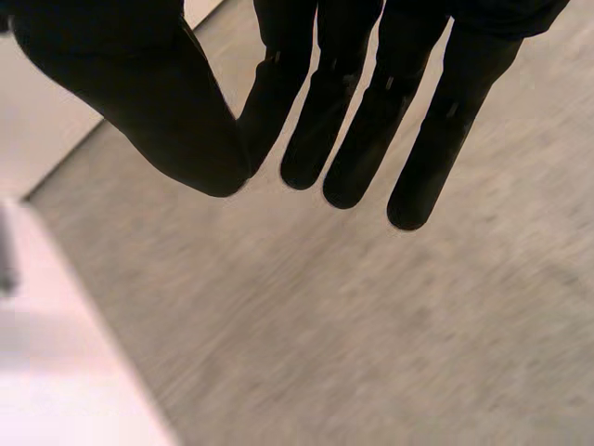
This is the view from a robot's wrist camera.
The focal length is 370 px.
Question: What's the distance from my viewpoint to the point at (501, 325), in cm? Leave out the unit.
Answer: 47

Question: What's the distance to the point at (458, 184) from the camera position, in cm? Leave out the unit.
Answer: 54

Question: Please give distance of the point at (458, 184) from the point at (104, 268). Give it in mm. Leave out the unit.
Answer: 638

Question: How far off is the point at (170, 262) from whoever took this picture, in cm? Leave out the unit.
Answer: 65

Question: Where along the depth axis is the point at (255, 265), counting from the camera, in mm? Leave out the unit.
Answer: 607

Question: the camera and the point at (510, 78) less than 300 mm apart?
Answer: no

